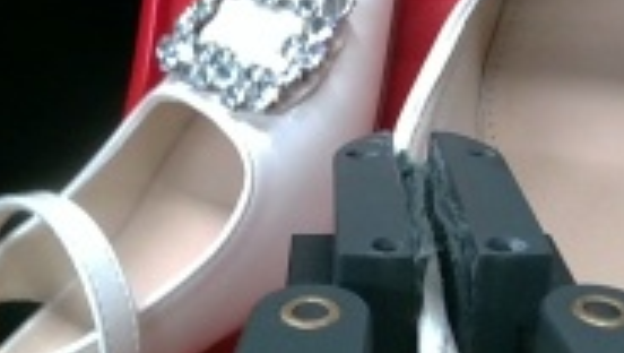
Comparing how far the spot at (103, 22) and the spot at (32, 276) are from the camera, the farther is the spot at (103, 22).
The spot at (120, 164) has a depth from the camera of 218 mm.
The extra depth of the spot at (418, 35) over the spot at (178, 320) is 30 mm.
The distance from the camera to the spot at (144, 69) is 278 mm.
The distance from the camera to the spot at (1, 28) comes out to 1103 mm.
